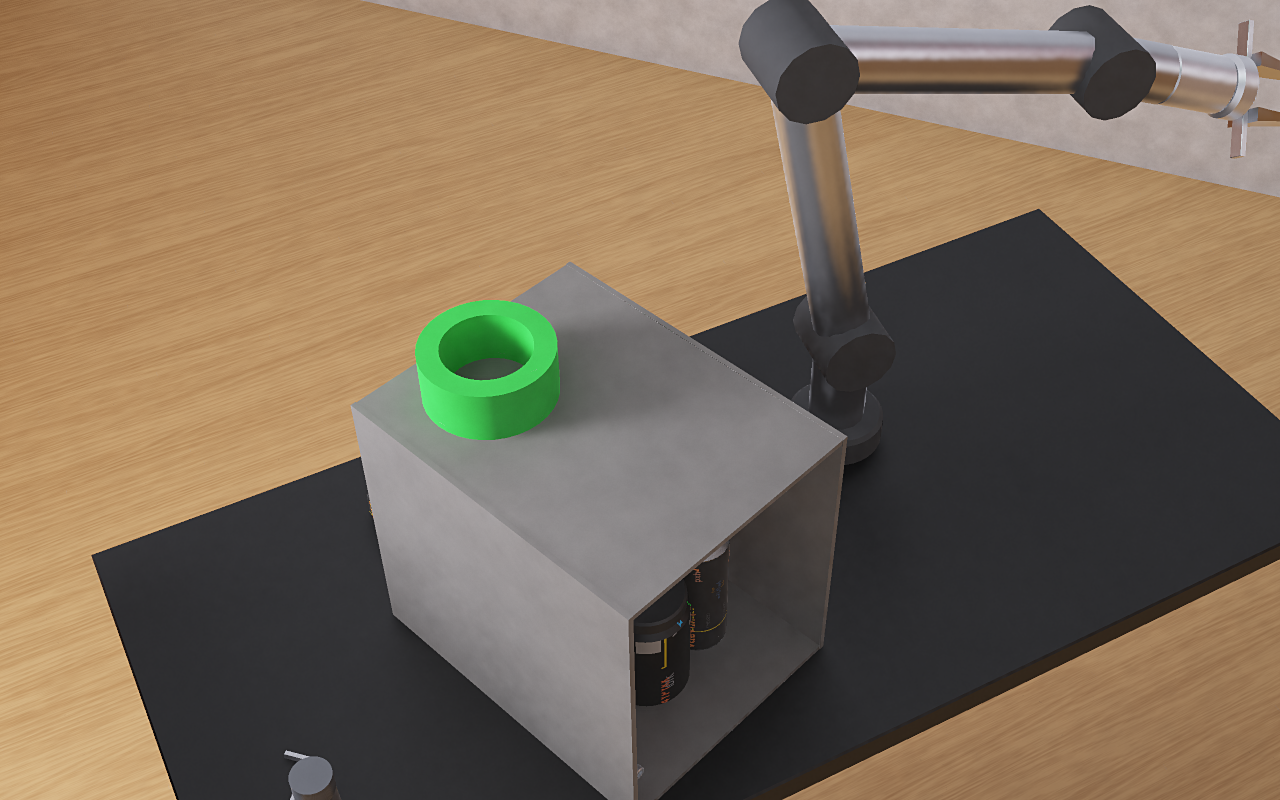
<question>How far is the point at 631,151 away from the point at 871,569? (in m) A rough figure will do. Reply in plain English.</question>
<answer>Straight-line distance, the point at 631,151 to the point at 871,569: 2.2 m.</answer>
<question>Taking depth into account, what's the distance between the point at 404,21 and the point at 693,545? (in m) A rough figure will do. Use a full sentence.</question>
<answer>The segment joining the point at 404,21 and the point at 693,545 has a length of 3.0 m.</answer>
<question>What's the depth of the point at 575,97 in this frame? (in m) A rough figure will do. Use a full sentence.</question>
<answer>From where the picture was taken, the point at 575,97 is about 3.7 m away.</answer>
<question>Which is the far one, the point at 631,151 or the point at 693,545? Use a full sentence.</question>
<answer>Of the point at 631,151 and the point at 693,545, the one with the larger depth is the point at 631,151.</answer>
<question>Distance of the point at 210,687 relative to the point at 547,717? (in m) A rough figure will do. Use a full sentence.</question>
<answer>A string stretched from the point at 547,717 to the point at 210,687 would measure 0.3 m.</answer>
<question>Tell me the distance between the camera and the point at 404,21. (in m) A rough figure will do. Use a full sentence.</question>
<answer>In this image, the depth of the point at 404,21 is roughly 3.9 m.</answer>
